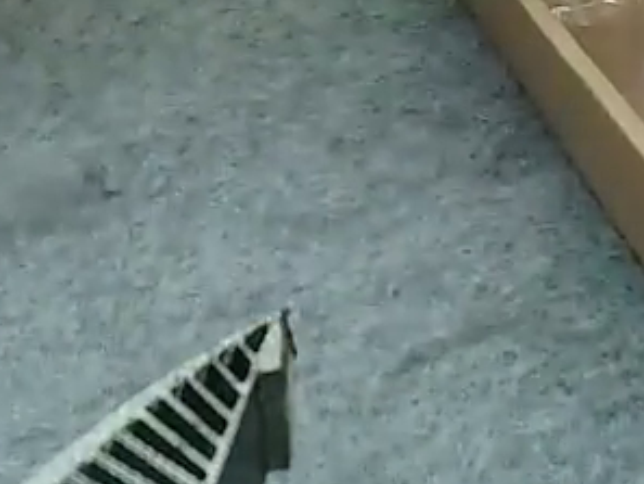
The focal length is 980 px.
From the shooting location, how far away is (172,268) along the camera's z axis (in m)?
0.276

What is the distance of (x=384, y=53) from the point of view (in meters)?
0.315

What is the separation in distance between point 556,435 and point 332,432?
0.051 meters

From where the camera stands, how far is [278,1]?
34.5cm

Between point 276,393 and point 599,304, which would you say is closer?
point 276,393

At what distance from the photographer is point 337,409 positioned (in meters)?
0.237

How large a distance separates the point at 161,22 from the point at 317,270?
13.7cm

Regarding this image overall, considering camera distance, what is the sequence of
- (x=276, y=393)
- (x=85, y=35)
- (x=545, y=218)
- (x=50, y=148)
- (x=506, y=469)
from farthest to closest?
(x=85, y=35)
(x=50, y=148)
(x=545, y=218)
(x=506, y=469)
(x=276, y=393)

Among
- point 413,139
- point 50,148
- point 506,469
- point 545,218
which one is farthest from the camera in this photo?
point 50,148

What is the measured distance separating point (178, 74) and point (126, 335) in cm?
10.6

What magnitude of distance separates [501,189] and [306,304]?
0.062 metres

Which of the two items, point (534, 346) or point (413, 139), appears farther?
point (413, 139)

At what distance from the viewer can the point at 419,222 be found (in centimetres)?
26.7

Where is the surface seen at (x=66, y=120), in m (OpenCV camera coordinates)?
(-0.087, -0.041, 0.329)

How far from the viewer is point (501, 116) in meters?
0.286

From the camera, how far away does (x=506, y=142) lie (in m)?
0.278

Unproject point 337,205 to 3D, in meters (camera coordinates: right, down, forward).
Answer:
(0.004, -0.011, 0.278)

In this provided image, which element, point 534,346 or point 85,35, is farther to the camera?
point 85,35

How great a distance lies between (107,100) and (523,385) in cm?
17.6

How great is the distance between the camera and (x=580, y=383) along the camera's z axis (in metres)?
0.227

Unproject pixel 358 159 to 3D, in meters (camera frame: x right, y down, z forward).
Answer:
(0.011, -0.024, 0.287)

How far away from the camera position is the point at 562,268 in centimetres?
24.8

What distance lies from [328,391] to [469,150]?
0.084m
